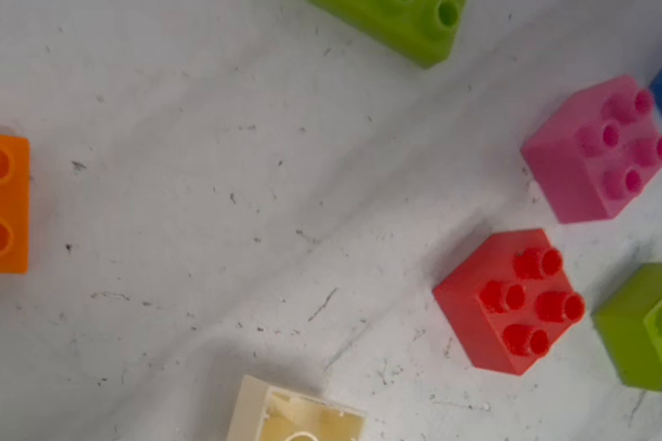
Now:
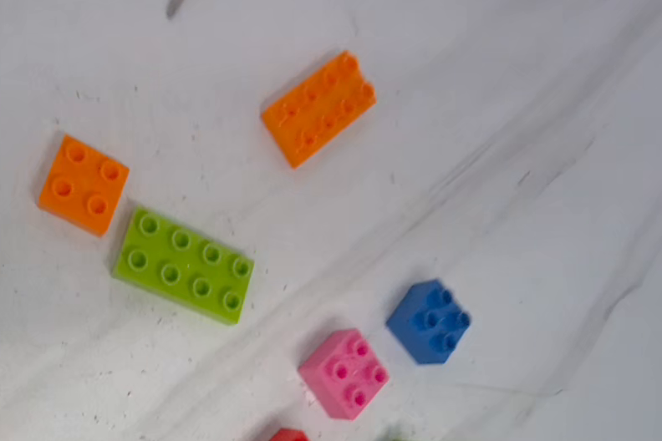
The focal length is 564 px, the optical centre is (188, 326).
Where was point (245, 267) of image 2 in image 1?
out of view
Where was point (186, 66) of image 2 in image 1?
out of view
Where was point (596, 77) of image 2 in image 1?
out of view
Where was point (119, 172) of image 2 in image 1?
out of view
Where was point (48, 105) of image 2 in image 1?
out of view
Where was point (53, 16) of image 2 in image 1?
out of view
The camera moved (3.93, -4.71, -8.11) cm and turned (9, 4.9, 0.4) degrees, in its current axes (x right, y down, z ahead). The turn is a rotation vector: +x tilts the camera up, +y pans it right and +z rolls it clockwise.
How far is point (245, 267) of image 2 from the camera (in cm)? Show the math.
Same point in image 1: out of view, so can't triangulate
Depth by eye ≈ 26.6 cm
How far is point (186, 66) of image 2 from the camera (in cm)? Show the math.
Same point in image 1: out of view, so can't triangulate
Depth by eye ≈ 27.5 cm
